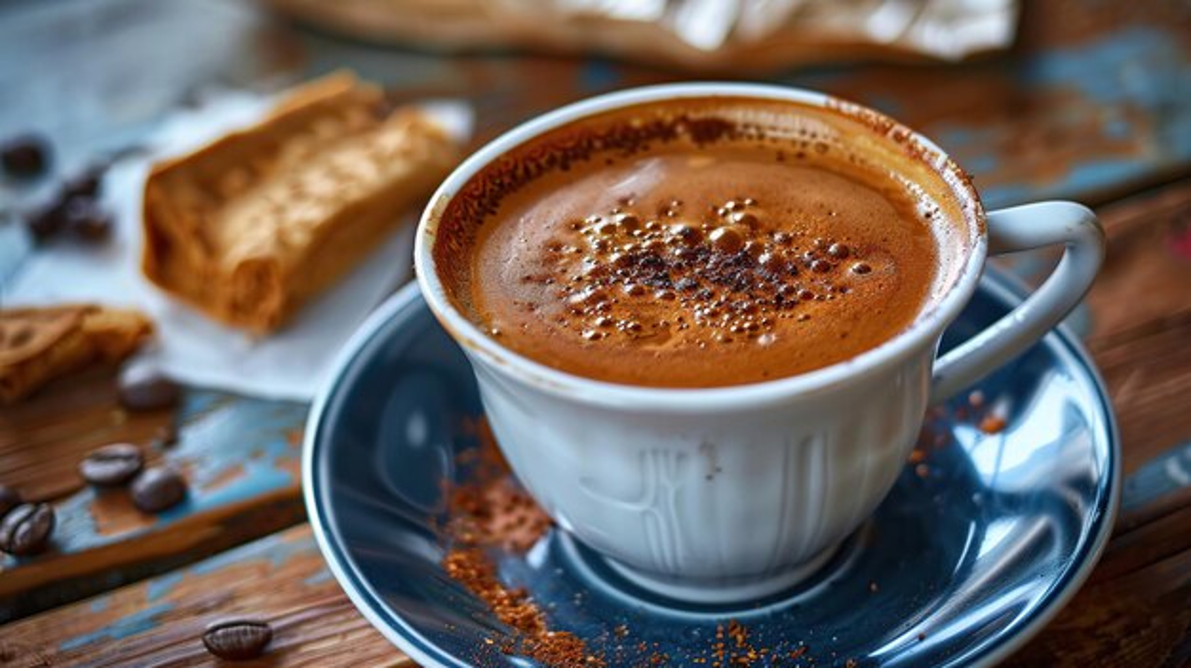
Does the white ceramic cup have a width larger than 40 mm?
Yes
What distance separates the cup handle at (1037, 303) from the cup rim at (729, 391)?
62 mm
Tell me the distance from the camera to the cup handle.
283 mm
What is the longest measurement of the cup rim?
79 mm
